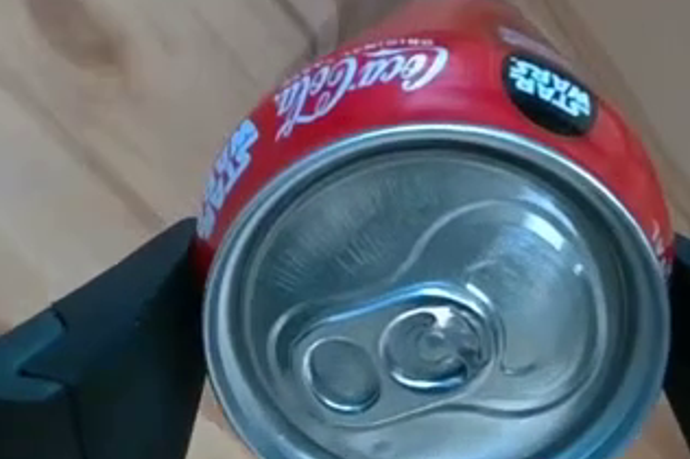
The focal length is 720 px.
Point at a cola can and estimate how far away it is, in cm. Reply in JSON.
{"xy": [433, 221], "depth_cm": 8.0}
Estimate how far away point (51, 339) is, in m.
0.07
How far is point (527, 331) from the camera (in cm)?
8.3
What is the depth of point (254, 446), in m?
0.09
